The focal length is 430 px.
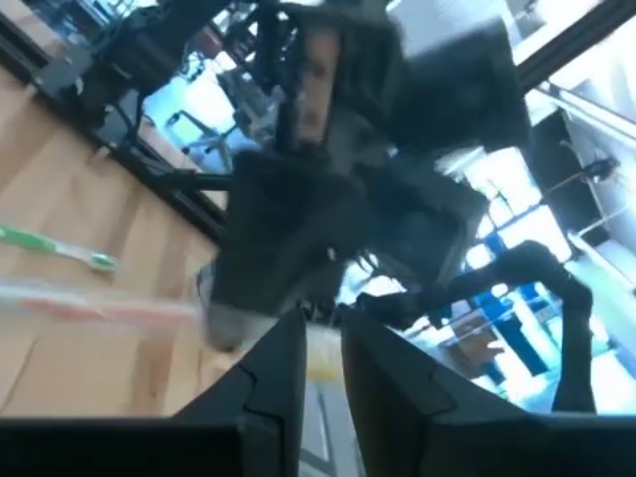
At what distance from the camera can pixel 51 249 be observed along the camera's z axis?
1.282 ft

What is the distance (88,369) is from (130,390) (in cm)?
4.5

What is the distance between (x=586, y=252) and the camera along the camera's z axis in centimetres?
457.7

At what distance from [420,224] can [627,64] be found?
367.8 centimetres

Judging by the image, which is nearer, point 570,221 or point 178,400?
point 178,400

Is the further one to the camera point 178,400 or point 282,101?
point 178,400

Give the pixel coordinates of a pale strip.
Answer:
[318,362]

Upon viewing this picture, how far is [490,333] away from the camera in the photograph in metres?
4.571

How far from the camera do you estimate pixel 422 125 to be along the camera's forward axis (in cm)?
24.2

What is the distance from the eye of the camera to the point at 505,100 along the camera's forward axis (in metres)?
0.226

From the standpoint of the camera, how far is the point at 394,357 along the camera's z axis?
0.255ft

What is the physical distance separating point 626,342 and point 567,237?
3.724 ft

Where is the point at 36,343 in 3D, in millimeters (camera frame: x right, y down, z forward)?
(-225, 84, 324)

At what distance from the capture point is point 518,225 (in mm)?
4686

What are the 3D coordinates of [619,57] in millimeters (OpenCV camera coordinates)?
(2079, -1252, 3111)

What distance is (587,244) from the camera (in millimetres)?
4574

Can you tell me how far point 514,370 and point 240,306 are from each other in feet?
16.113

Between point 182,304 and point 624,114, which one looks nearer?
point 182,304
